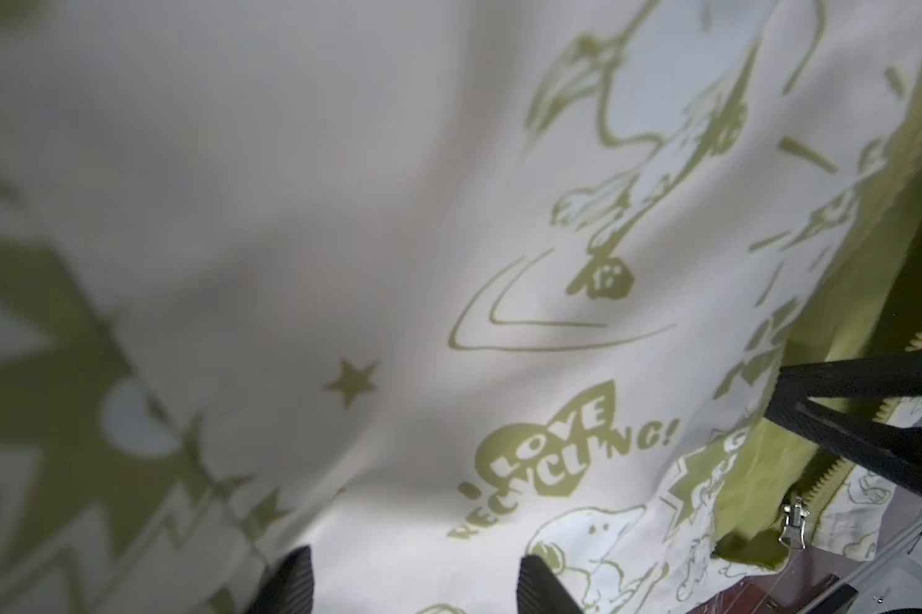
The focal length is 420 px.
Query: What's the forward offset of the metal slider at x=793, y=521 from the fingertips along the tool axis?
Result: Around 10.3 centimetres
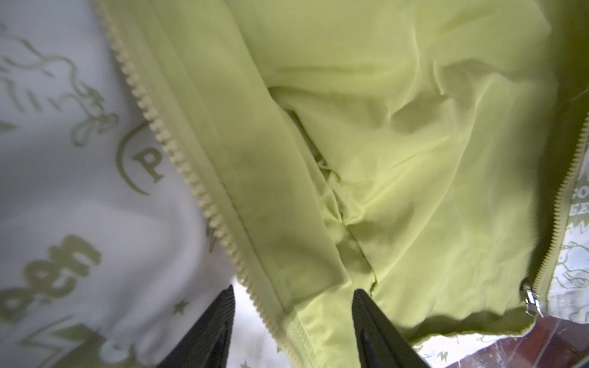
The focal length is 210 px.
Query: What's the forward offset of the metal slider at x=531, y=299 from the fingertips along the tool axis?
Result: Around 6.9 centimetres
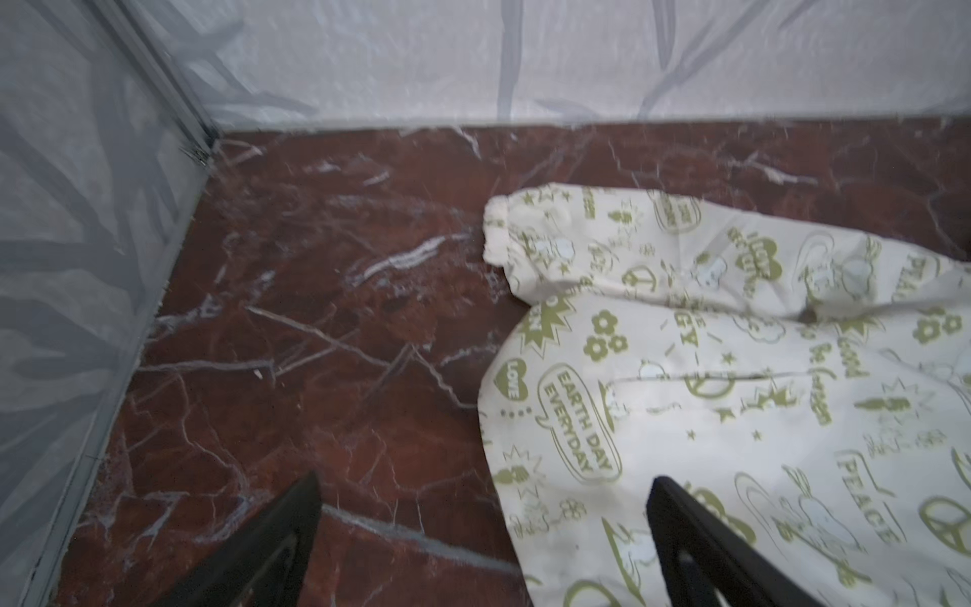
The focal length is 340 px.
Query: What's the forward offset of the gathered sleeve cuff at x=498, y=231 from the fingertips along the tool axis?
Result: Around 25.7 centimetres
